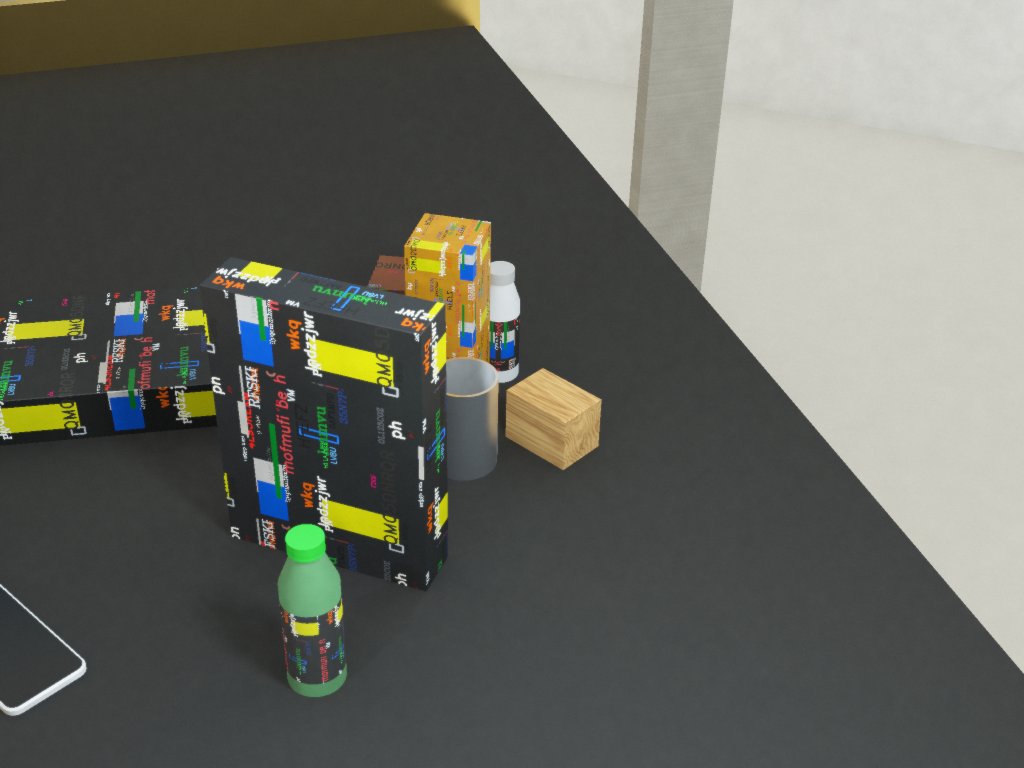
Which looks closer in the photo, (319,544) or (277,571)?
(319,544)

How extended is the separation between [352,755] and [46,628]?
301 mm

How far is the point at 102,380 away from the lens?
1.41m

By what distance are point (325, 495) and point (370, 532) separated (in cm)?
5.2

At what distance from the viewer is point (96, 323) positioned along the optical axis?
149.6 centimetres

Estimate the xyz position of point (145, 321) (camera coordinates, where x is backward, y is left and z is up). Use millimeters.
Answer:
(-1501, 396, 68)

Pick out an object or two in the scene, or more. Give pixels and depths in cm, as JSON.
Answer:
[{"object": "bottle", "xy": [311, 615], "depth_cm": 109.1}, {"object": "block", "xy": [553, 418], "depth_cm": 136.8}]

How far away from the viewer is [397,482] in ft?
3.89

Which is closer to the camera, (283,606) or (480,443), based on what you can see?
(283,606)

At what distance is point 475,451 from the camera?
4.461ft

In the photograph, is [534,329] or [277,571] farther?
[534,329]

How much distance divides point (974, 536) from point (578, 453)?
1523 mm

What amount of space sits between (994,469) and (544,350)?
62.81 inches

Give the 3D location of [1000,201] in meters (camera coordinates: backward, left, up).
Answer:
(-3.796, -1.334, 0.498)

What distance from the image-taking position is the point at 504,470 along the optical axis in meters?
1.39

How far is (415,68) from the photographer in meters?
2.22

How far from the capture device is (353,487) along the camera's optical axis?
47.57 inches

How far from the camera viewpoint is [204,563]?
1273 millimetres
